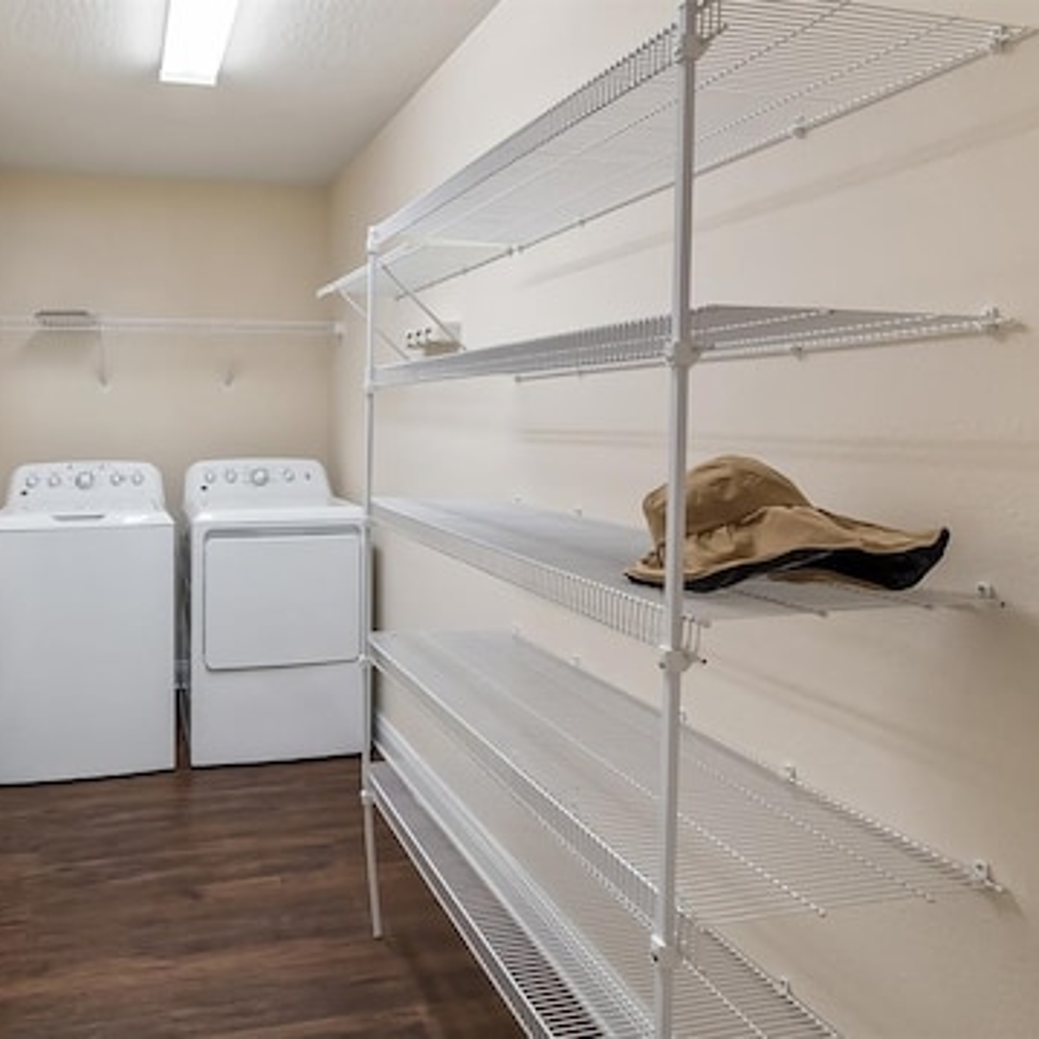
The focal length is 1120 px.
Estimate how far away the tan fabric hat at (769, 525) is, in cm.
128.0
